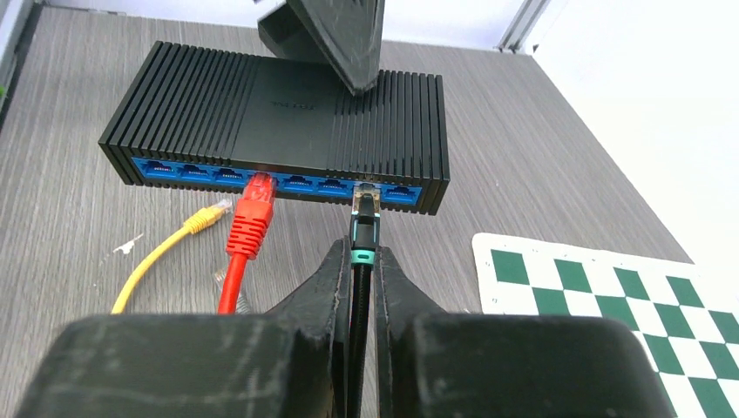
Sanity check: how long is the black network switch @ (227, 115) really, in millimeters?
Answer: 135 mm
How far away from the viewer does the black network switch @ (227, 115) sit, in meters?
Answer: 0.16 m
